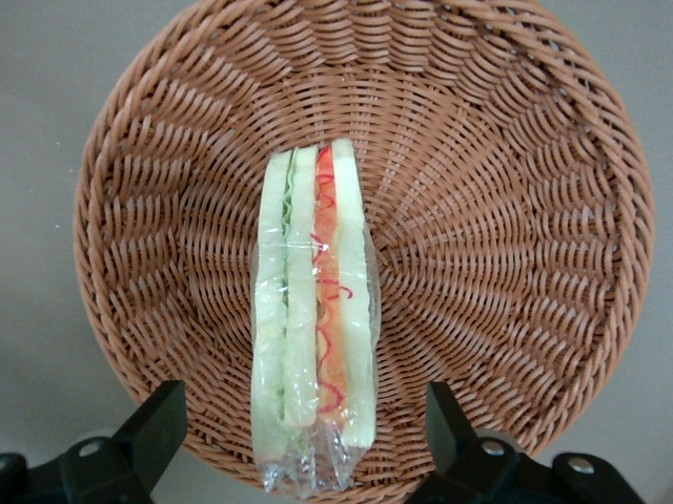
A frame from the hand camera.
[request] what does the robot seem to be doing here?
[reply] picking up or placing a wrapped sandwich in a basket
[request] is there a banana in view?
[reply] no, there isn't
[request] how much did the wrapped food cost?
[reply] can't tell from the photo
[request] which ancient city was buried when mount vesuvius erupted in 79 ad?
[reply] pompeii was buried by that eruption, along with nearby towns like herculaneum.
[request] What is the depth gap between the gripper fingertips and the sandwich at <313, 326>, along the approach direction only? Tell me briefly.
[reply] 0.2 inches in the pointing direction.
